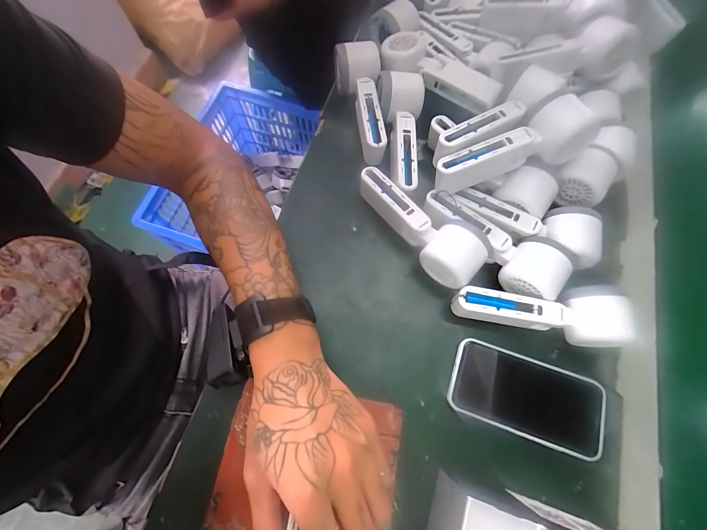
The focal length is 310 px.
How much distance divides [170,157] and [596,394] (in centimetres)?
46.0

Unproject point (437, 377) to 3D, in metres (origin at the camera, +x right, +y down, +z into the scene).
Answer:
(0.087, 0.117, 0.326)

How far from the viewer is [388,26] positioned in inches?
16.58

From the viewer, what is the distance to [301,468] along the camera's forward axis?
7.84 inches

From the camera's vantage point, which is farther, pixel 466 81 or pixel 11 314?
pixel 466 81

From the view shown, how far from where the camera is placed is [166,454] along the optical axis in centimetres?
41.0

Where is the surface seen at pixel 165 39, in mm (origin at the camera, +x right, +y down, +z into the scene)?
(-751, -902, 1259)

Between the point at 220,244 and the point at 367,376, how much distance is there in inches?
7.86

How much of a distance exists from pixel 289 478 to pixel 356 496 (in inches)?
1.81

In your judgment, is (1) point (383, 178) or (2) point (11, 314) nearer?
(2) point (11, 314)

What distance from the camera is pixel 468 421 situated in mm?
308

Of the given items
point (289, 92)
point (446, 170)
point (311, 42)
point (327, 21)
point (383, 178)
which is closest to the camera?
point (446, 170)

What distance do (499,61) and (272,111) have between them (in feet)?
2.21

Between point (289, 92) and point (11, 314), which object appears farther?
point (289, 92)

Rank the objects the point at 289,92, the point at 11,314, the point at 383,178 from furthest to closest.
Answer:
the point at 289,92
the point at 383,178
the point at 11,314

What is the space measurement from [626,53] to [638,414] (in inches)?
15.81

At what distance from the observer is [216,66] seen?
1.26 m

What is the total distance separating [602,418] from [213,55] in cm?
155.7

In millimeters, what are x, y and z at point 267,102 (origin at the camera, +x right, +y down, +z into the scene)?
(-234, -442, 858)

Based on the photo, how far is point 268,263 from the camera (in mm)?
284

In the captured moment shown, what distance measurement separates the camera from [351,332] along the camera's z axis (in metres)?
0.34

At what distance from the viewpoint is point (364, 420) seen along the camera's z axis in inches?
9.52

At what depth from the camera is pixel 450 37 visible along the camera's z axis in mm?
430
